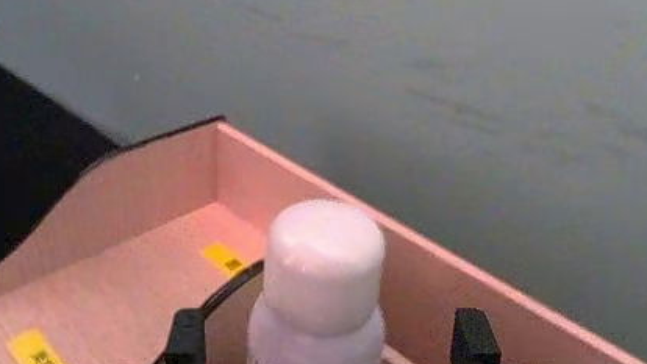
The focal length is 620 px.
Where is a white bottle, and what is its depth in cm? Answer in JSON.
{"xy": [316, 324], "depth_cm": 17.6}
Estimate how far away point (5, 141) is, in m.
0.596
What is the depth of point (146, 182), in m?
0.335
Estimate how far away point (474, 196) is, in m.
0.346
